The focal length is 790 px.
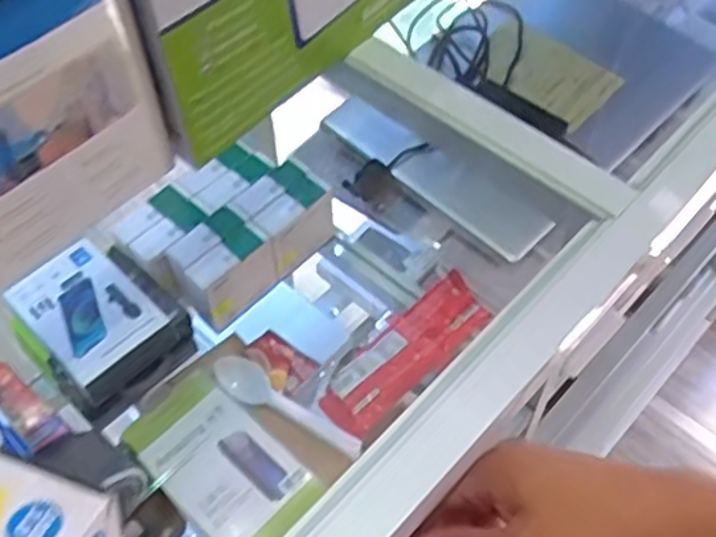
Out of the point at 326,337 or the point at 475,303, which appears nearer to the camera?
the point at 475,303

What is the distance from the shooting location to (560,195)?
0.479m

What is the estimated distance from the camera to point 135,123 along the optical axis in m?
0.440

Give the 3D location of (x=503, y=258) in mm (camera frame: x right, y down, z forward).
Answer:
(135, -9, 731)

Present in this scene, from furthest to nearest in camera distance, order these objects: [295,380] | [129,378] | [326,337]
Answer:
1. [326,337]
2. [295,380]
3. [129,378]

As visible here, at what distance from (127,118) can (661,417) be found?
135.5 cm

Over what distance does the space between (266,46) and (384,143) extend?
30.2cm

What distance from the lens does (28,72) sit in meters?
0.372

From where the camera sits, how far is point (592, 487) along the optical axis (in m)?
0.393

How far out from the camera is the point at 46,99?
1.267ft

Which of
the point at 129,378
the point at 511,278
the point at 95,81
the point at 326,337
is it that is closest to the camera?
the point at 95,81

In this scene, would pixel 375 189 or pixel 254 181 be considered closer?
pixel 254 181

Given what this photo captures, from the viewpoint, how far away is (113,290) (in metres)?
0.637

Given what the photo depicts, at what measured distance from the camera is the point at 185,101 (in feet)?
1.463

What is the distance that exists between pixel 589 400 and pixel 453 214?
80.9 centimetres

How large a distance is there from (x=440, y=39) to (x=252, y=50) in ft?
1.367

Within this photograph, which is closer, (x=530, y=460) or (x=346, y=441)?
(x=530, y=460)

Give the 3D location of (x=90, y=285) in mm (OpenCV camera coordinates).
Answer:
(-217, 13, 639)

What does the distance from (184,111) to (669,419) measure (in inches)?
52.49

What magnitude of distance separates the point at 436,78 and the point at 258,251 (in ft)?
0.790

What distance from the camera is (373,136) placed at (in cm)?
76.4

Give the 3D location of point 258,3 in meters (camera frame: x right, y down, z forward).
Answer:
(-0.055, -0.146, 0.433)

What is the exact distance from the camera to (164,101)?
0.446 metres
